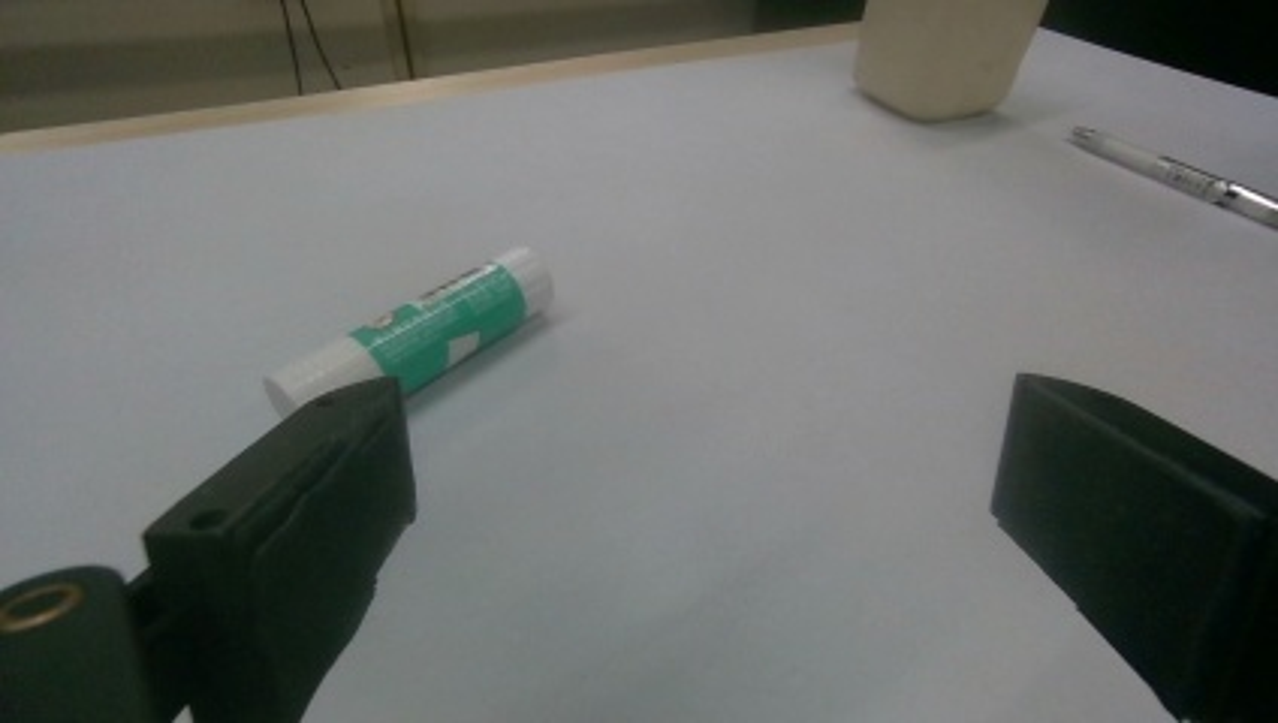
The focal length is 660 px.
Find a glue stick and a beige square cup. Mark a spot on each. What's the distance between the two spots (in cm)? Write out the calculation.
Glue stick: at (462, 314), depth ≈ 21.2 cm
Beige square cup: at (941, 49), depth ≈ 37.5 cm
Gap in the image plane ≈ 28.4 cm
Depth gap = 37.5 − 21.2 = 16.3 cm
Straight-line distance = √(gap in the image plane² + depth gap²) = √(28.4² + 16.3²) = 32.7 cm
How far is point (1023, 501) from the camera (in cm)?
8.7
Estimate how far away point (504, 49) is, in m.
1.494
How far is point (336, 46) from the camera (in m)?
1.308
